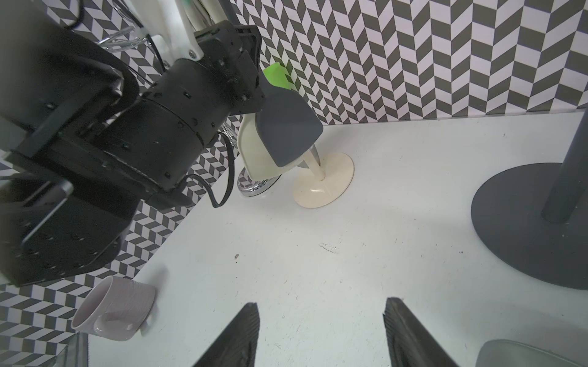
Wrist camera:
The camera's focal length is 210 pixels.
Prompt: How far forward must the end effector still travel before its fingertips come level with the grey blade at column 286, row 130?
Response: 10.4 inches

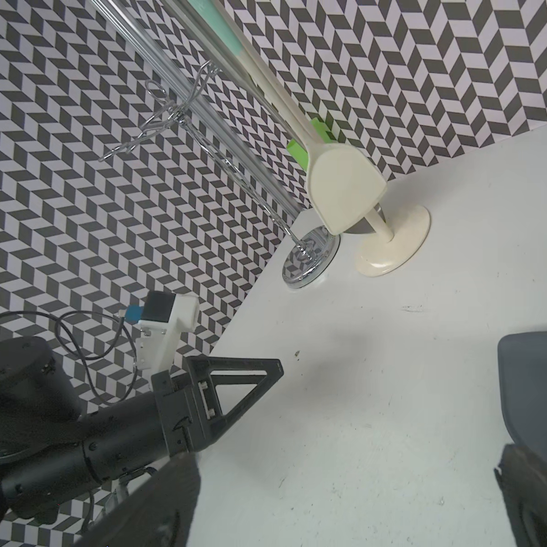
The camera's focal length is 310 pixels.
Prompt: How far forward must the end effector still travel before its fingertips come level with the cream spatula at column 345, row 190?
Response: 14.6 inches

